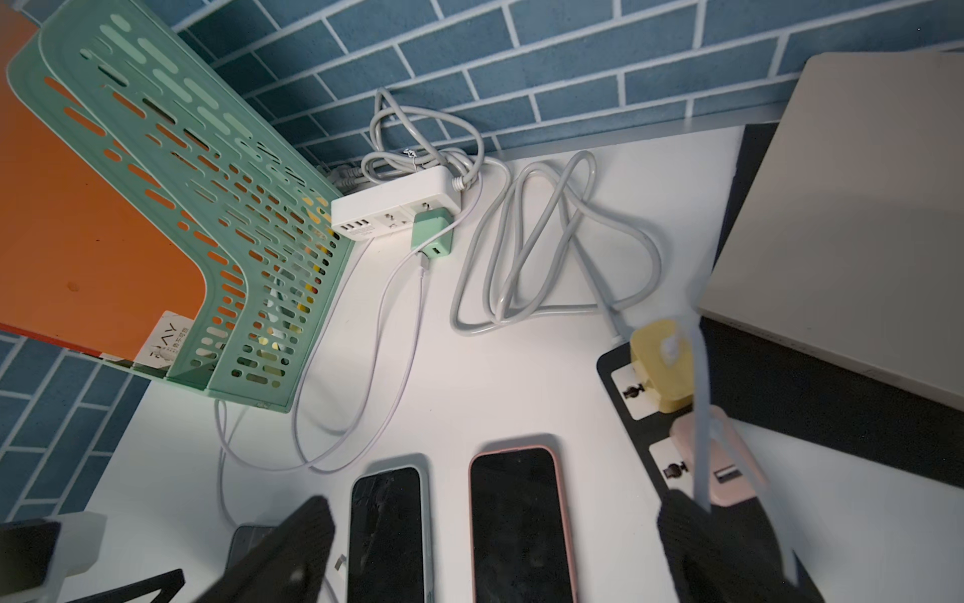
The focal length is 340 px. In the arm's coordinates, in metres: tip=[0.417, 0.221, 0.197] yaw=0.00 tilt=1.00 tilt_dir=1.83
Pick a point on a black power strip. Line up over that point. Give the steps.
Black power strip: at (607, 368)
Going straight down, the gripper lands at: (582, 506)
Gap right in the picture ≈ 0.032 m
Gap up in the picture ≈ 0.082 m
Picture right, in the arm's axes = (cos(yaw), sin(yaw)) = (cos(0.00), sin(0.00)) = (1.000, 0.000)
Picture up, in the arm's axes = (-sin(yaw), cos(yaw)) = (0.000, 1.000)
Move = gap right × picture right + gap up × picture up = 0.032 × (1.000, 0.000) + 0.082 × (0.000, 1.000) = (0.032, 0.082) m
New position = tip + move = (0.417, 0.221) + (0.032, 0.082) = (0.449, 0.303) m
Length of the move = √(0.032² + 0.082²) = 0.088 m
Lined up before moving (within 0.02 m)? 0.088 ≥ 0.02, so no
